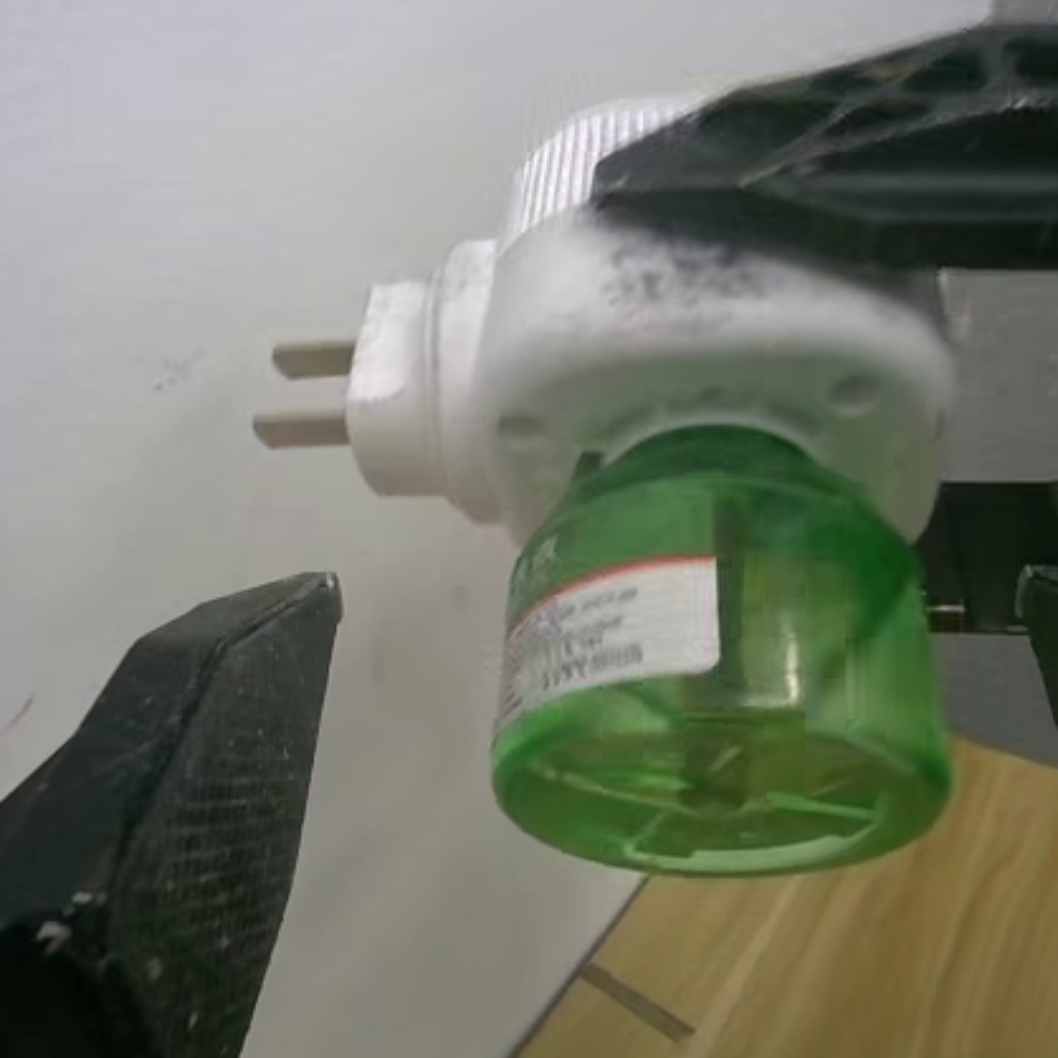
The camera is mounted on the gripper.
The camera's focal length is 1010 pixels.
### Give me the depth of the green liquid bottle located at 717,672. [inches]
3 in

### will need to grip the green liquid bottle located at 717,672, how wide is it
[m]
0.04 m

